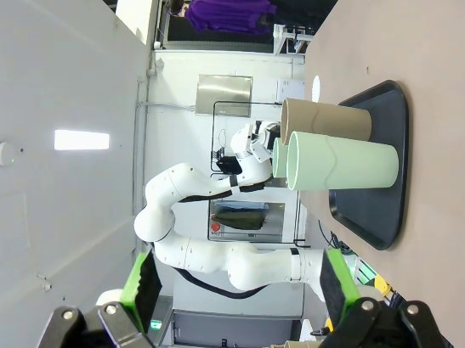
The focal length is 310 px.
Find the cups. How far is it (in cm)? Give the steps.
Position in the image: (342, 164)
Edges: (340, 137), (342, 188)
Size in pixels = sqrt((342 - 340)^2 + (188 - 137)^2) = 51 px
Real size ≈ 7.3 cm
Distance = focal length * real size / size in pixels = 310 * 7.3 / 51 = 44.4 cm
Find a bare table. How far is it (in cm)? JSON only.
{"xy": [443, 70], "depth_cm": 29.5}
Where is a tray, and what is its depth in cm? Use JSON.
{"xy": [365, 212], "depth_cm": 52.4}
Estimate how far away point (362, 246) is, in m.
0.52
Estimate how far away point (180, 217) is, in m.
4.37
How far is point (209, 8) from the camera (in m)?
2.20
